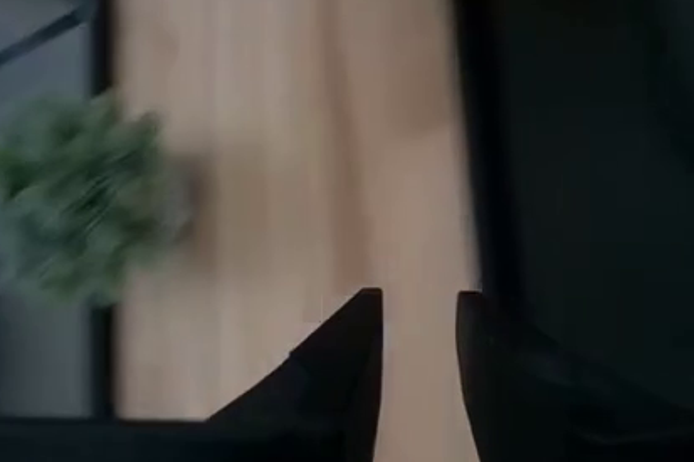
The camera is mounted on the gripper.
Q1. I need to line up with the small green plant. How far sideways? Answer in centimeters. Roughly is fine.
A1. I'd say 20 cm to the left.

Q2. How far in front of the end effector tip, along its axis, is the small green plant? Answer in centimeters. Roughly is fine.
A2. About 23 cm along the axis.

